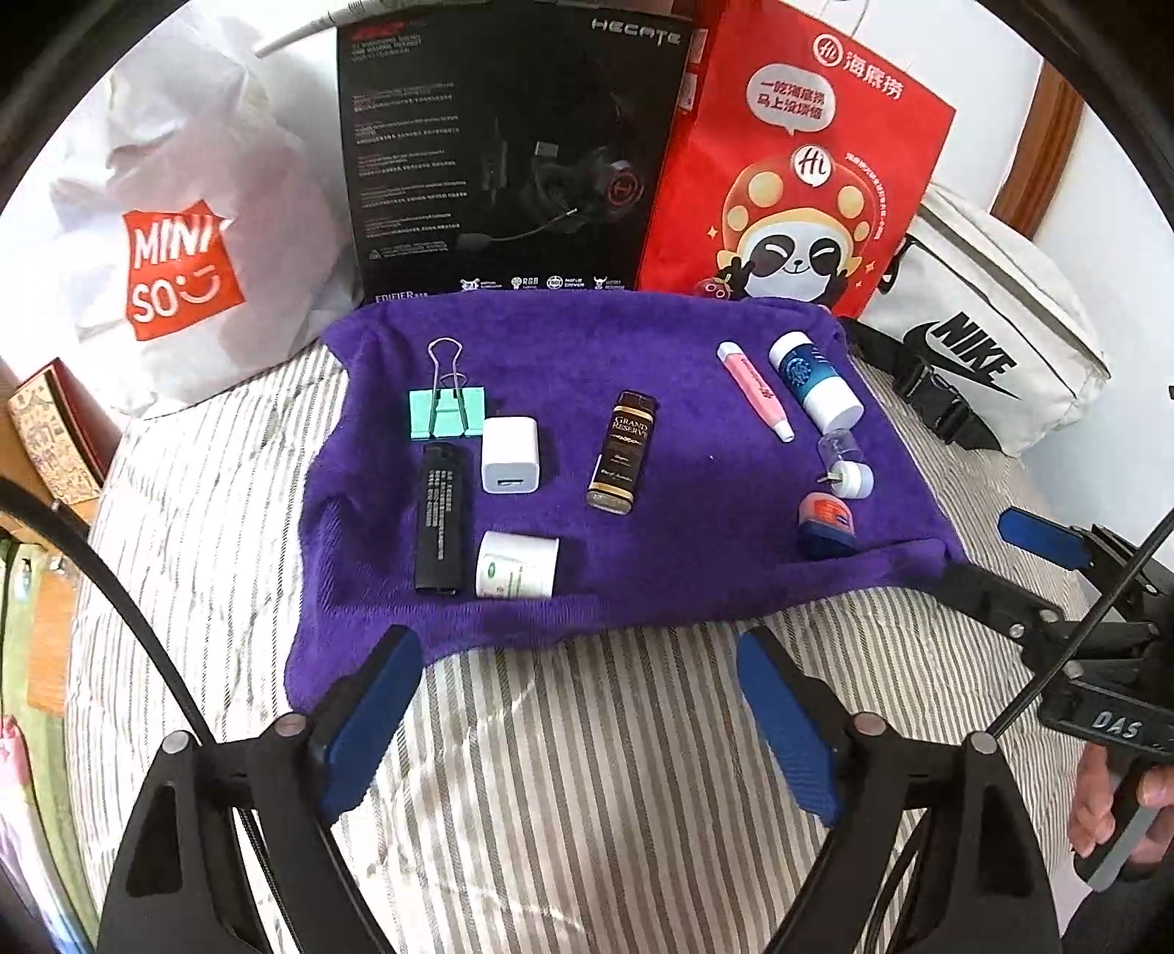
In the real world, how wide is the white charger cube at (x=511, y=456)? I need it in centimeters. Approx. 2.7 cm.
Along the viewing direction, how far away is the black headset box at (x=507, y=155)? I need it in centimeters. Approx. 21.3 cm.
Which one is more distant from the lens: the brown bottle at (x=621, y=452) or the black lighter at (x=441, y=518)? The brown bottle.
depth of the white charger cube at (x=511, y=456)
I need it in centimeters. Approx. 20.5 cm.
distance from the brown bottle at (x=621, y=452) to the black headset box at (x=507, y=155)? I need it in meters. Approx. 0.202 m.
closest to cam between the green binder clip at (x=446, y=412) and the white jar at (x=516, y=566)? The white jar.
